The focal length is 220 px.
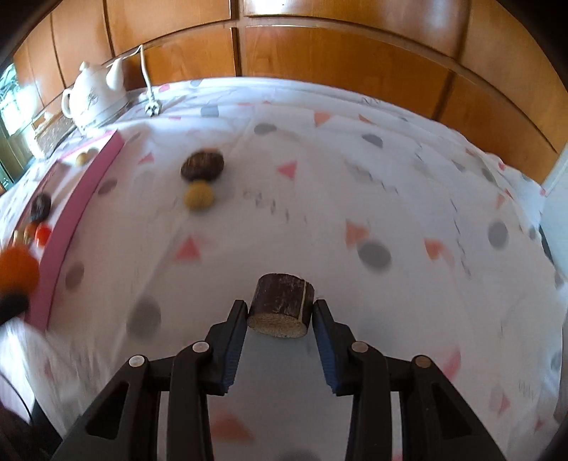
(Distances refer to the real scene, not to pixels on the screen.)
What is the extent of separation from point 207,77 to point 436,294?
0.525 metres

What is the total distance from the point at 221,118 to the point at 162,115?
0.393 ft

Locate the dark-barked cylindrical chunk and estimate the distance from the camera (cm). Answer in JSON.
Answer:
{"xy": [282, 305], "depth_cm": 10.8}

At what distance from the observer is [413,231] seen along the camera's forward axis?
17.9 centimetres

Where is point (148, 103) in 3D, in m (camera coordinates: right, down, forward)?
(-0.247, -0.272, 0.289)

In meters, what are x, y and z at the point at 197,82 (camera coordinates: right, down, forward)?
(-0.168, -0.340, 0.330)

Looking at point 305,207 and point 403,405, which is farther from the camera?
point 305,207

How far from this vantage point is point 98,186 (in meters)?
0.204

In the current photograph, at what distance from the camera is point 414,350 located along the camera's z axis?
0.403 feet

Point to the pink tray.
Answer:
(66,218)

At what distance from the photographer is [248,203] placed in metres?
0.190

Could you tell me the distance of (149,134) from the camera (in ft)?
0.847

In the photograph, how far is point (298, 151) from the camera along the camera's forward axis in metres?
0.229

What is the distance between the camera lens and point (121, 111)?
0.337 meters

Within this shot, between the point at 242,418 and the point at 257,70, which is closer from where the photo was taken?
the point at 242,418

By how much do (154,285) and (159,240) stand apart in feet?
0.138

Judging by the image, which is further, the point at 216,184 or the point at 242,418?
the point at 216,184

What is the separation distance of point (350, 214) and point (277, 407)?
16.3cm

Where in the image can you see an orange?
[16,271]

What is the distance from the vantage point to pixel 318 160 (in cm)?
22.3
